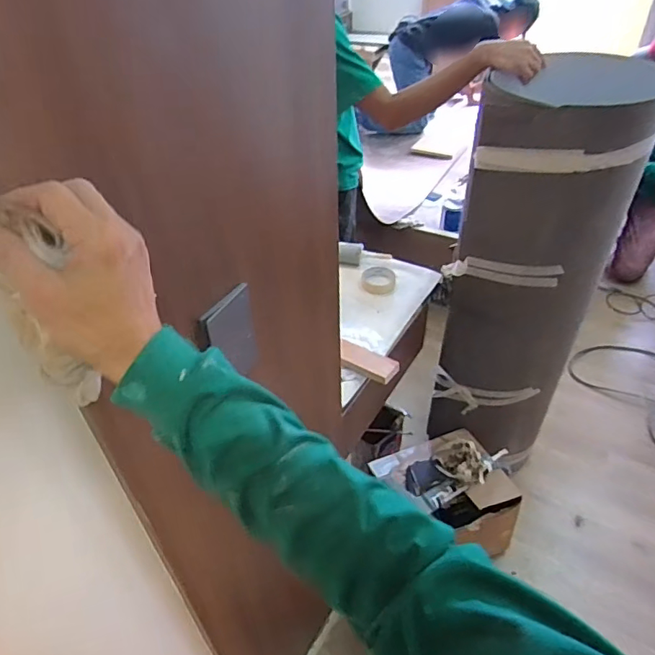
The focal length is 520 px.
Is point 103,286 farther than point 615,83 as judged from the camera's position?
No

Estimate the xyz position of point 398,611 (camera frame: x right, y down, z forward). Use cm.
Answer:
(4.2, 17.0, 30.7)

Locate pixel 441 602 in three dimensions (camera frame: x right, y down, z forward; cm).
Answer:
(6.4, 15.7, 29.6)

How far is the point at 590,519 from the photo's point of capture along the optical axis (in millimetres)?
1607

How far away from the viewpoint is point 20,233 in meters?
0.297

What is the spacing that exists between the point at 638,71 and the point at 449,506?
1.099 meters

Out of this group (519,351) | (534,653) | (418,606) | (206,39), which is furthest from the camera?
(519,351)

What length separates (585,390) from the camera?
202.1 cm

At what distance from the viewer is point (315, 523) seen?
329mm

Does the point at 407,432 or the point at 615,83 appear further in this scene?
the point at 407,432

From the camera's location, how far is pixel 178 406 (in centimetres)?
30.9

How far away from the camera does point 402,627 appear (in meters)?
0.306

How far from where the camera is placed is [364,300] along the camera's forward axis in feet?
4.059

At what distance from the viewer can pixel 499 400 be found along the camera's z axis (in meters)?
1.523

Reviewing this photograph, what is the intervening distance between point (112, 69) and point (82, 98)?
0.035 meters

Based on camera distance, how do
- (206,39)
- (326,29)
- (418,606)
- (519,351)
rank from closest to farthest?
(418,606), (206,39), (326,29), (519,351)

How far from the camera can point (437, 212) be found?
2290mm

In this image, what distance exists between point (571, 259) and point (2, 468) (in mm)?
1234

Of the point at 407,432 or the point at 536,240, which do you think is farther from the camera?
the point at 407,432

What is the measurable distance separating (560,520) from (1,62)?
5.773 ft

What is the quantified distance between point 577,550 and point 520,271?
864mm

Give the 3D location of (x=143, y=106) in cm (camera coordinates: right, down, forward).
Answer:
(-14.4, -17.2, 39.7)

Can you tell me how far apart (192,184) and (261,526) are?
0.307 meters
